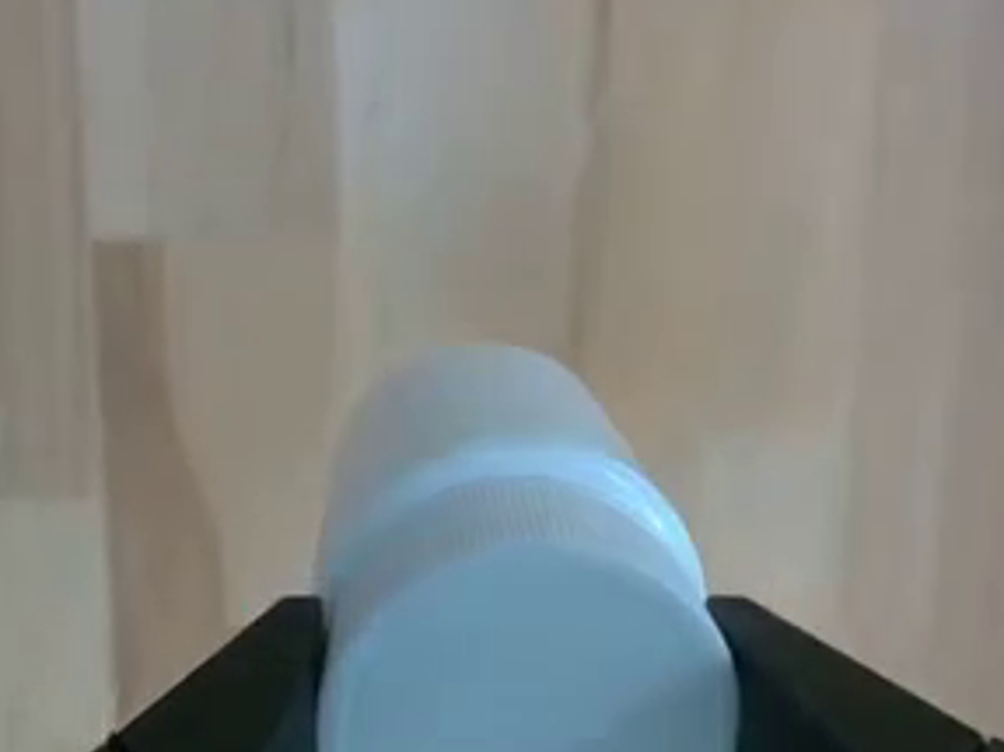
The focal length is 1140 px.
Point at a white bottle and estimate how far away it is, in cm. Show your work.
Location: (519, 655)
Endpoints: (331, 634), (716, 627)
Span in pixels = √((716 − 331)² + (634 − 627)²) = 385 px
Real span ≈ 3.1 cm
Distance from the camera = focal length × real span ÷ span in pixels = 1140 × 3.1 ÷ 385 = 9.2 cm
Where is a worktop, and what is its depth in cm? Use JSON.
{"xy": [963, 260], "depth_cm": 19.5}
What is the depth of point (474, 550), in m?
0.09
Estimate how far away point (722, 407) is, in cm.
20.1
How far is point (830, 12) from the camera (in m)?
0.19
